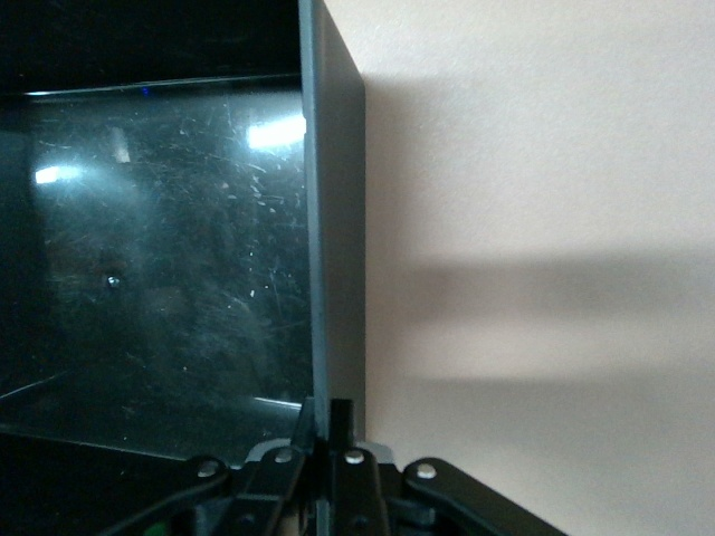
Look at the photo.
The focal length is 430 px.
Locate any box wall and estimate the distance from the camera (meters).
(333, 223), 0.132 metres

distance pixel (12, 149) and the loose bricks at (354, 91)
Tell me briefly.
I can't spot any loose bricks.

